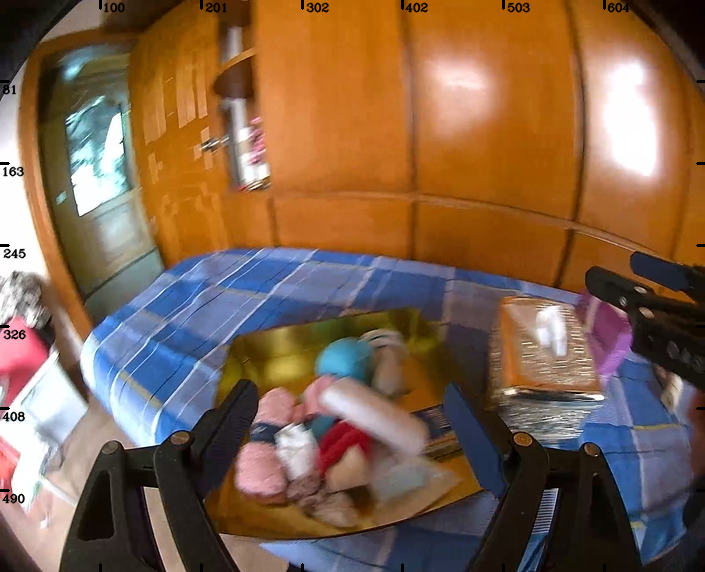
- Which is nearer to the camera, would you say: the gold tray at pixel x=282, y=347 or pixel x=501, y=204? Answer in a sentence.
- The gold tray at pixel x=282, y=347 is nearer.
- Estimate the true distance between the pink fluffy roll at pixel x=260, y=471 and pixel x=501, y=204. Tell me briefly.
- Just about 626mm.
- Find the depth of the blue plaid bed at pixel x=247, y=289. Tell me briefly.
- Roughly 575mm from the viewpoint.
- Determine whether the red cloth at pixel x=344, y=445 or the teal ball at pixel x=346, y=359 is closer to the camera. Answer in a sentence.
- The red cloth is nearer the lens.
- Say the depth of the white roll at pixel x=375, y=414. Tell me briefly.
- Approximately 219mm.
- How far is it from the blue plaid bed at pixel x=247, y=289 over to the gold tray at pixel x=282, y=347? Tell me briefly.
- About 243mm, straight-line.
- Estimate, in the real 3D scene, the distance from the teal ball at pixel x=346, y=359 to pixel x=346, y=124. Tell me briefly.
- roughly 515mm
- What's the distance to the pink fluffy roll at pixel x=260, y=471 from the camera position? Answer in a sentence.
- Its depth is about 208mm.
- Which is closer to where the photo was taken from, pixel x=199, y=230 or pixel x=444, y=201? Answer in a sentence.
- Pixel x=444, y=201 is in front.
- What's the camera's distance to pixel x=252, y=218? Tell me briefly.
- Maybe 758mm.
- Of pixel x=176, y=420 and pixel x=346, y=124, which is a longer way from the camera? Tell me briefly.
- Looks like pixel x=346, y=124.
